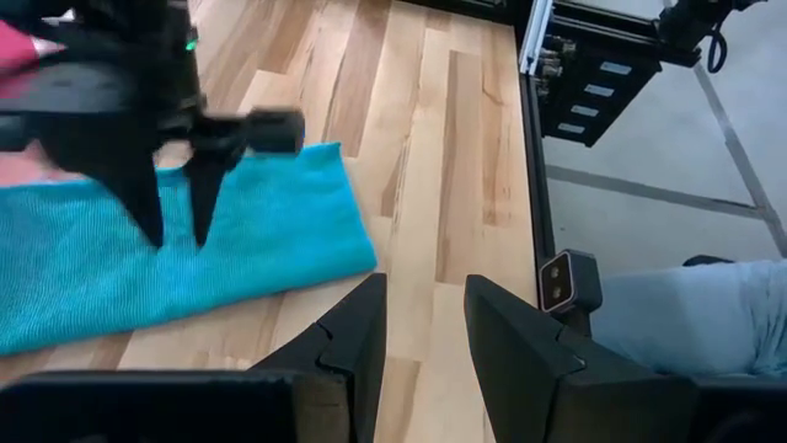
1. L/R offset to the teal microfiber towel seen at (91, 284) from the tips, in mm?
That's 236 millimetres left.
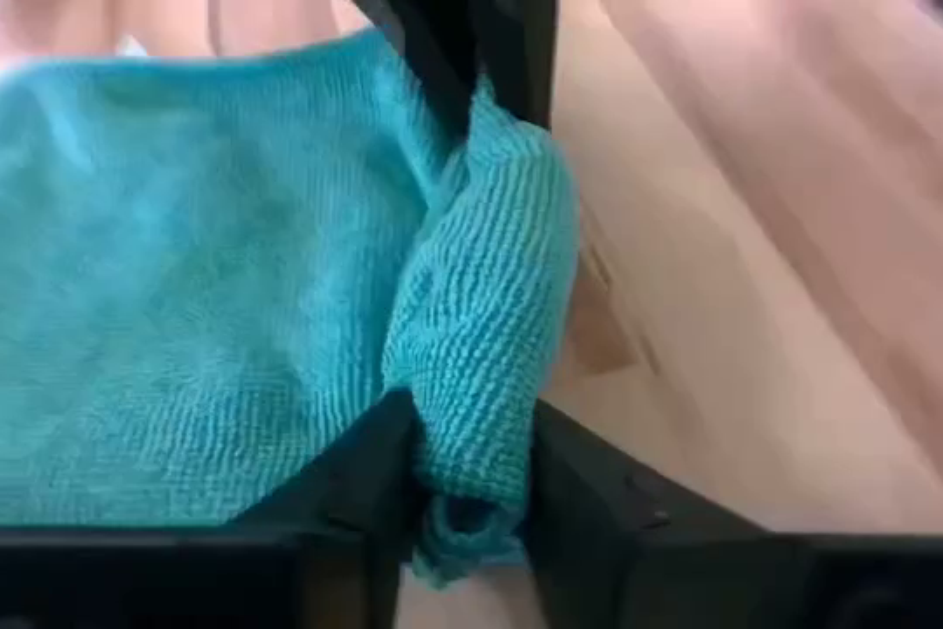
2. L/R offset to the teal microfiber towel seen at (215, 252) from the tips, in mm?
That's 59 millimetres left.
